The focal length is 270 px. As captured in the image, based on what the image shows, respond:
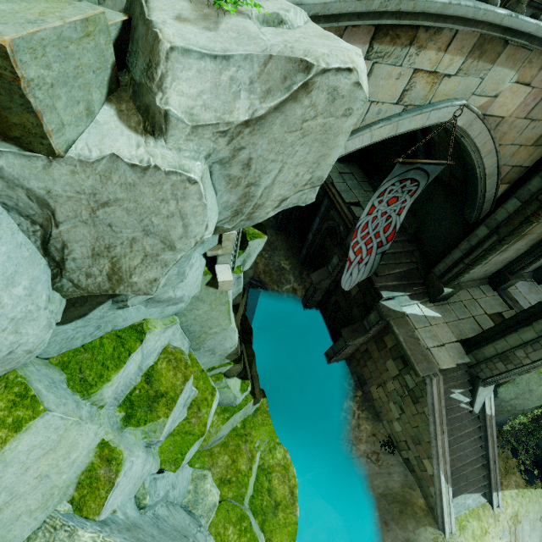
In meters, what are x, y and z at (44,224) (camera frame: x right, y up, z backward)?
(-2.03, 0.41, -2.43)

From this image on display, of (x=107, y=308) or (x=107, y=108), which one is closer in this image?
(x=107, y=108)

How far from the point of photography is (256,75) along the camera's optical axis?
228 cm

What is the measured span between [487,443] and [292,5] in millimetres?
14886

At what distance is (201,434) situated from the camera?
20.4 feet

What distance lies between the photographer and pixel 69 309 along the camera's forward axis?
4039mm

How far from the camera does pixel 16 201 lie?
2.22 meters

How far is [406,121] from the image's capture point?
226 inches

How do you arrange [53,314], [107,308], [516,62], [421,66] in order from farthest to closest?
1. [516,62]
2. [421,66]
3. [107,308]
4. [53,314]

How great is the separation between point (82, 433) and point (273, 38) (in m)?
5.41

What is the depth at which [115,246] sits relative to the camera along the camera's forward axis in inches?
109

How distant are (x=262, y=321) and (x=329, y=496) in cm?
844

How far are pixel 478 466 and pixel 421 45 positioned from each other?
14.1 metres

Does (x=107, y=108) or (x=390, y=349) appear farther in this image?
(x=390, y=349)

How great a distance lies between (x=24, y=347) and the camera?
8.88ft

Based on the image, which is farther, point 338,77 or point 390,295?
point 390,295

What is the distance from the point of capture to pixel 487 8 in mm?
4363

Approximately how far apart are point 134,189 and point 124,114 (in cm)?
69

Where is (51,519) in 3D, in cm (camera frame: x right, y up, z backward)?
(-298, -337, -368)

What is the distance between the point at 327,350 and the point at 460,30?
1285cm

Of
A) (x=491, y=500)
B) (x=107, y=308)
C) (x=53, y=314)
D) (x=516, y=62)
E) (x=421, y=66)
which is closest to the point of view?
(x=53, y=314)

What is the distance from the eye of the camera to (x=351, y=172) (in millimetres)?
15008

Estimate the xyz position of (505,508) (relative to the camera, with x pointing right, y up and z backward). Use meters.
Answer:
(9.40, -9.53, -10.88)
